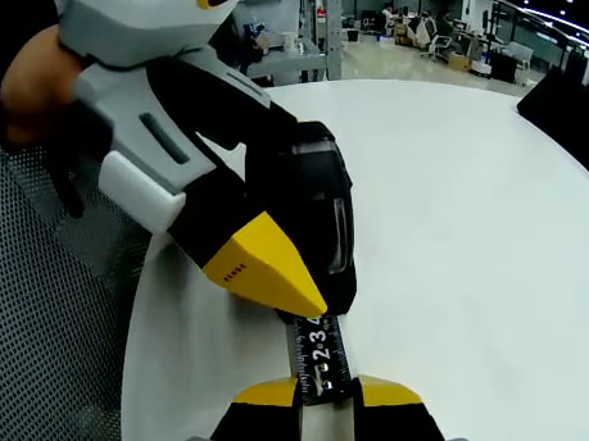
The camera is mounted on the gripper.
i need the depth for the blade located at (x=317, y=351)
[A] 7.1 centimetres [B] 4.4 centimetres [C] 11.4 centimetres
[C] 11.4 centimetres
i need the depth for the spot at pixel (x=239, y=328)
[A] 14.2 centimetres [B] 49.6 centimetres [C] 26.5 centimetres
[A] 14.2 centimetres
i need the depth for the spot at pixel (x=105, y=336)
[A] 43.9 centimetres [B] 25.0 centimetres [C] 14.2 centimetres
[C] 14.2 centimetres
